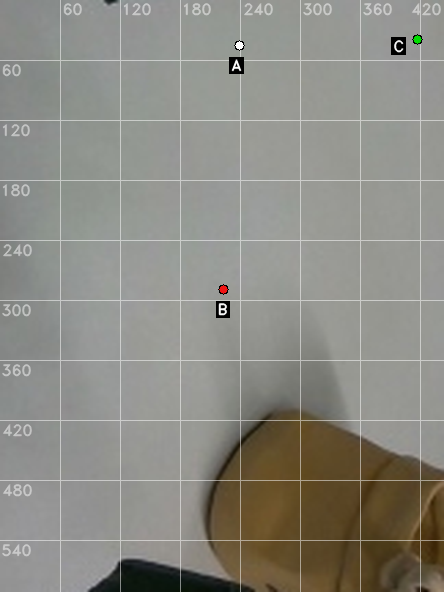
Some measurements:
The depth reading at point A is 226 millimetres.
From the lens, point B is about 235 millimetres away.
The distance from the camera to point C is 324 millimetres.
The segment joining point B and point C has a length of 205 millimetres.
